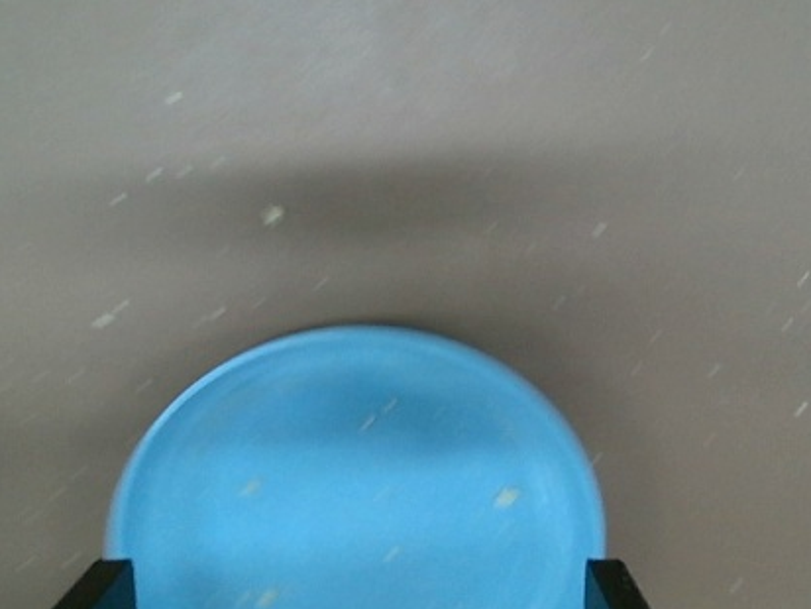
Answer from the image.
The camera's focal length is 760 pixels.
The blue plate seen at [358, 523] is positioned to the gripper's left.
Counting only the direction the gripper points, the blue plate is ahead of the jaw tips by 158 millimeters.
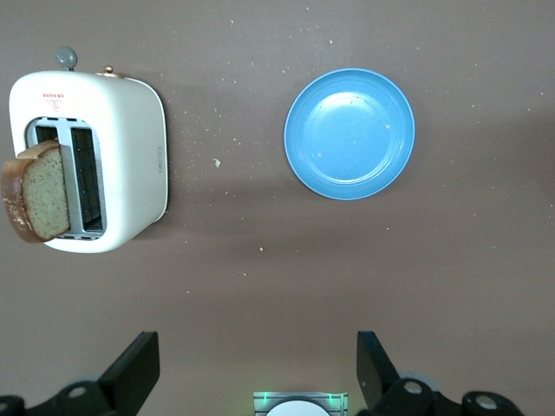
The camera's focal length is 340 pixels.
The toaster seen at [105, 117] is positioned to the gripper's left.
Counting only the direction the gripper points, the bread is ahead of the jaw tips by 196 millimeters.
